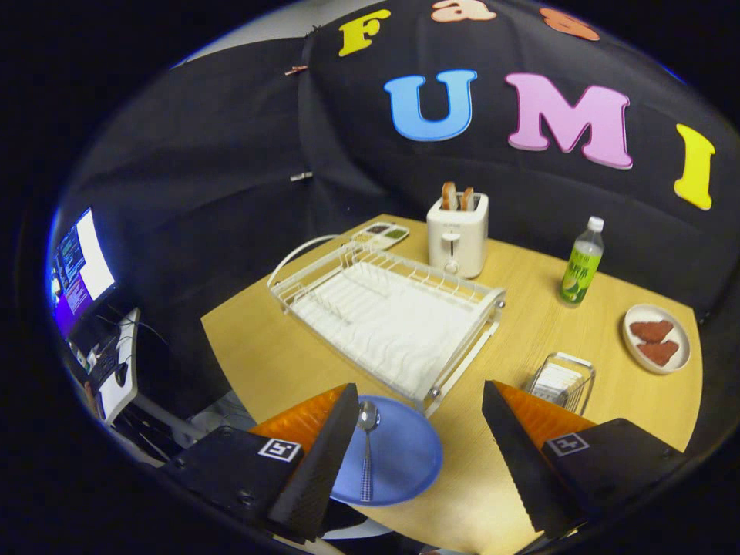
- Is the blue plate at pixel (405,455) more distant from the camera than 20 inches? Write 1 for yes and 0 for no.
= 0
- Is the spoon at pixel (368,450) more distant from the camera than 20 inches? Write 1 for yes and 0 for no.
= 0
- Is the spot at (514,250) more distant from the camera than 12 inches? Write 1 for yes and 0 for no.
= 1
